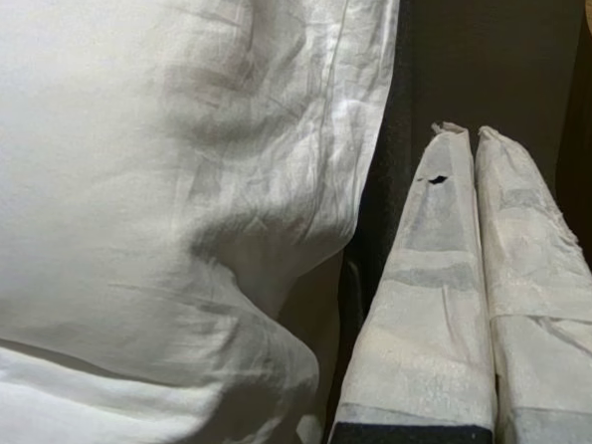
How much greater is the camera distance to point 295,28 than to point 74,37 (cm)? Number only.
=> 8.8
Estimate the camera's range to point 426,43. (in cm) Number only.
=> 76.8
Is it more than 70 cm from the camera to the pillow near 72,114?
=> No
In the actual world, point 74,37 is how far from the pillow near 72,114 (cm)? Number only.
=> 4.1
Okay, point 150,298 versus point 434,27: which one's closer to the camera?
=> point 150,298
